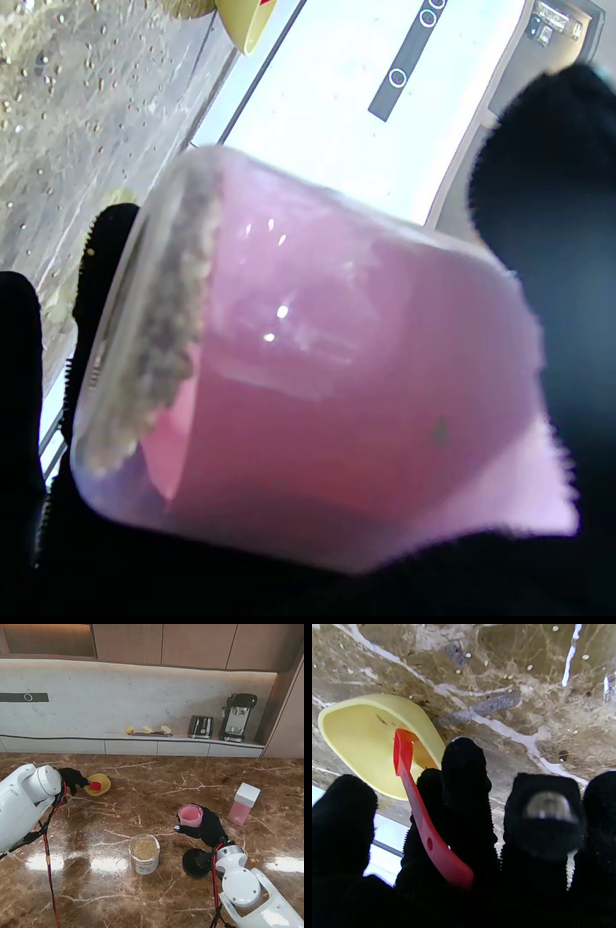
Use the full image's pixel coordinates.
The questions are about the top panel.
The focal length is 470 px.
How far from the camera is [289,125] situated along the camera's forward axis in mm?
674

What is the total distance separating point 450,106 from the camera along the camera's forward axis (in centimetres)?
77.0

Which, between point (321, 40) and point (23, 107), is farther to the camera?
point (321, 40)

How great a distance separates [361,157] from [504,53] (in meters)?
0.325

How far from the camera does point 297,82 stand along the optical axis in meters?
0.685

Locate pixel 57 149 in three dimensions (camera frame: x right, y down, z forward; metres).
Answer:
(-0.123, -0.078, 0.211)

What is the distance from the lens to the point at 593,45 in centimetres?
89.5

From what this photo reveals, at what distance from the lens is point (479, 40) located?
804mm

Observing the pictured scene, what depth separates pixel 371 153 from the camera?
71.4cm

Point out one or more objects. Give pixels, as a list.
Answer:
- pink cup (318,386)

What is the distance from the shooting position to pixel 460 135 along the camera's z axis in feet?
2.529

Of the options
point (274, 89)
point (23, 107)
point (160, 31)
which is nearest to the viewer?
point (23, 107)

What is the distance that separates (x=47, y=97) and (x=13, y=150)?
0.091ft

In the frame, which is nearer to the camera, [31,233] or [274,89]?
[31,233]

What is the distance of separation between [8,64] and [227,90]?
0.547m

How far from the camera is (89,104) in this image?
0.222 m

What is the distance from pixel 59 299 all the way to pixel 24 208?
0.140m

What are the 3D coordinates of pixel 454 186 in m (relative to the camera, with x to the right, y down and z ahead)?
(0.213, -0.184, 0.758)
